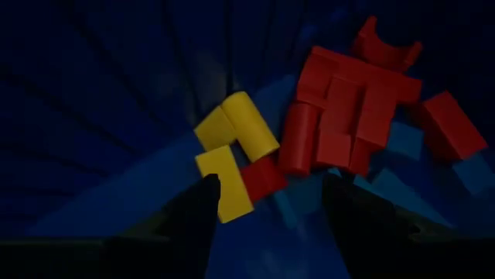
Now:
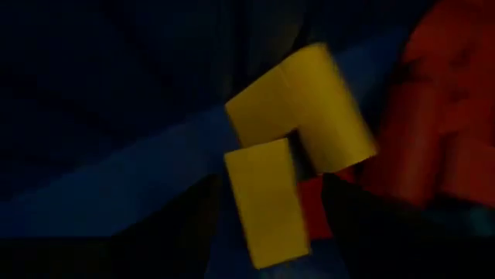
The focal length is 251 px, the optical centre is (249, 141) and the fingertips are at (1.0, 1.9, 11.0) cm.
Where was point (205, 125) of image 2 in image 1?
[183, 143]
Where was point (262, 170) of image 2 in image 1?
[217, 163]
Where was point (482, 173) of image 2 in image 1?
[334, 149]
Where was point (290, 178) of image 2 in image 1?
[235, 167]
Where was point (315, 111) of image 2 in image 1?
[243, 128]
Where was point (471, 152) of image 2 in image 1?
[328, 138]
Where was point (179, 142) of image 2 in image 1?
[169, 154]
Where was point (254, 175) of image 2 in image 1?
[213, 166]
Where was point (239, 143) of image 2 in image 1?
[204, 151]
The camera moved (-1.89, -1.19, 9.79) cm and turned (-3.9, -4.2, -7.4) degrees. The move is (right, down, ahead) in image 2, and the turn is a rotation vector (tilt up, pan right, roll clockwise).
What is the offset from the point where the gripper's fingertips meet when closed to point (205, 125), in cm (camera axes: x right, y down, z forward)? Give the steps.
In image 1: (183, 143)
Lens distortion: small
Corrected for the turn = (183, 143) rotated by (3.9, 4.2, 7.4) degrees = (204, 119)
Parallax in y = 119 − 125 = -6 px, too small to triangulate
Estimated depth ≈ 14.6 cm
Right of the camera = (x − centre x) × depth ÷ focal length = (205 − 249) × 14.6 ÷ 251 = -2.6 cm
Down from the camera = (y − centre y) × depth ÷ focal length = (125 − 141) × 14.6 ÷ 251 = -0.9 cm
Offset = (right, down, depth) − fingertips = (-2.6, -0.9, 14.6) − (1.0, 1.9, 11.0) = (-3.6, -2.8, 3.6) cm
Is that point where the fingertips would close? no
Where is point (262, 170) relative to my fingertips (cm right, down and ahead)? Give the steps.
In image 1: (217, 163)
Lens distortion: small
Corrected for the turn = (217, 163) rotated by (3.9, 4.2, 7.4) degrees = (234, 143)
Parallax in x = 234 − 262 = -28 px
Pixels from centre = 234 − 249 = -15 px
Depth = (focal length × move right − pixels from centre × move ahead) ÷ parallax = (251 × (-1.89) − (-15) × 9.79) ÷ (-28) = (-474.39 − (-146.85)) ÷ (-28) = -327.54 ÷ (-28) = 11.7 cm
Right of the camera = (x − centre x) × depth ÷ focal length = (262 − 249) × 11.7 ÷ 251 = 0.6 cm
Down from the camera = (y − centre y) × depth ÷ focal length = (170 − 141) × 11.7 ÷ 251 = 1.4 cm
Offset = (right, down, depth) − fingertips = (0.6, 1.4, 11.7) − (1.0, 1.9, 11.0) = (-0.4, -0.5, 0.7) cm
Is that point where the fingertips would close? maybe
